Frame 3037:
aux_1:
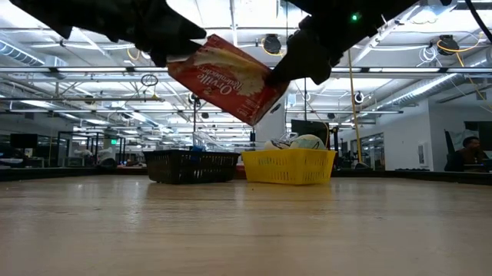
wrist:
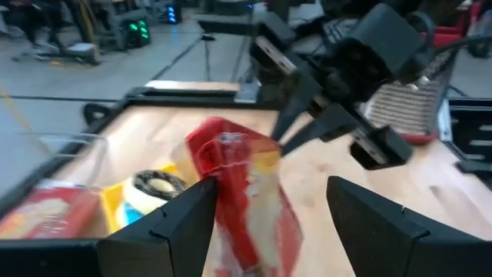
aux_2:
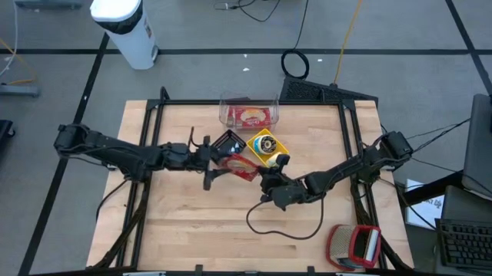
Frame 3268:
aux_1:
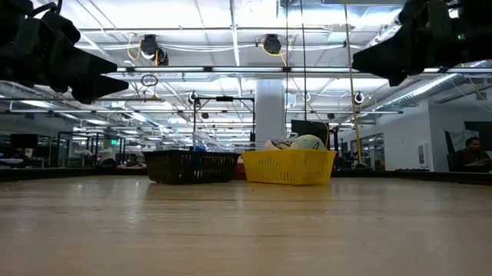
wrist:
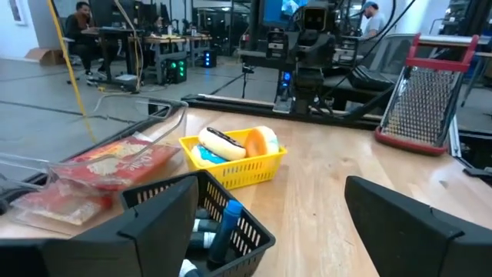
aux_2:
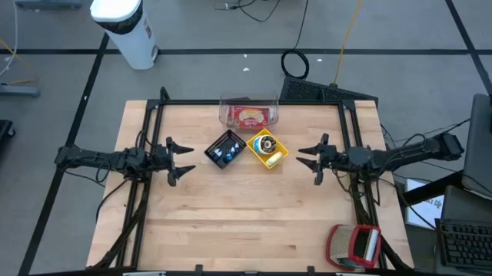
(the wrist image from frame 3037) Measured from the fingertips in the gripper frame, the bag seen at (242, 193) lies 1.2 centimeters left, 0.2 centimeters down and 0.3 centimeters back.
